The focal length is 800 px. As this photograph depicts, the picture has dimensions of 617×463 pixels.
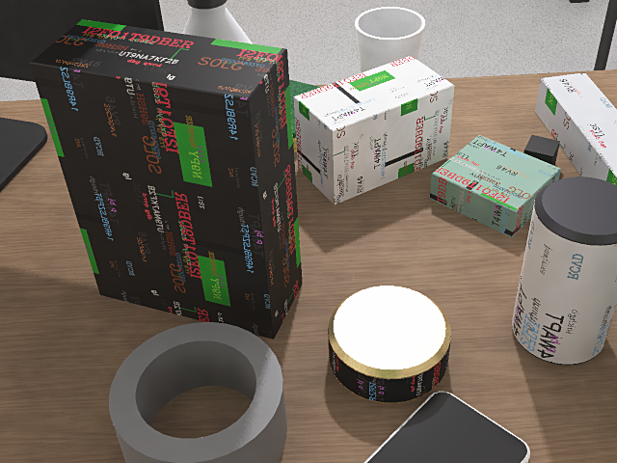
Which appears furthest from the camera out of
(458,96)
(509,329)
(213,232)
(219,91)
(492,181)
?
(458,96)

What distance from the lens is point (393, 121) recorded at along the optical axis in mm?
684

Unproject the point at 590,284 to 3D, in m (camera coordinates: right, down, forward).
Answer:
(0.178, 0.033, 0.505)

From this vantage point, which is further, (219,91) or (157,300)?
(157,300)

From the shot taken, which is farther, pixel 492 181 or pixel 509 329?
pixel 492 181

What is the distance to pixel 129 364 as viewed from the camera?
0.518 m

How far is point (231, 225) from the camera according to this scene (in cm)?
52.7

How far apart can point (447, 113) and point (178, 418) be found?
36.0 cm

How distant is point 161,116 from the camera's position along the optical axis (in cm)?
48.6

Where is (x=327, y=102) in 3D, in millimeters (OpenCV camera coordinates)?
(16, -110, 685)

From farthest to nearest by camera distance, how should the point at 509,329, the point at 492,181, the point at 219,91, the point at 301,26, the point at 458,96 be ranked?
the point at 301,26 → the point at 458,96 → the point at 492,181 → the point at 509,329 → the point at 219,91

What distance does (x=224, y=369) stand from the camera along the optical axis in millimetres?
547

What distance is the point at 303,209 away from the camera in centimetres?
70.3

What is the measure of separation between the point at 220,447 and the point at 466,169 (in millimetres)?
342

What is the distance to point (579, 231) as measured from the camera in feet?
1.593

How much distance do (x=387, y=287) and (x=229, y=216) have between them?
132mm

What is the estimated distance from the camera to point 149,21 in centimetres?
57.9

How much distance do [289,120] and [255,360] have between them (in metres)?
0.159

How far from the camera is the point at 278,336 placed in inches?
23.38

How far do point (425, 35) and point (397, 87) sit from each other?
2.022 m

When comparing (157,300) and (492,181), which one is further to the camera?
(492,181)

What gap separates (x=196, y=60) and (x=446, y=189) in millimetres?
280

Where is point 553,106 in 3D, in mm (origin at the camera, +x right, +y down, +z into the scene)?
(233, -119, 758)
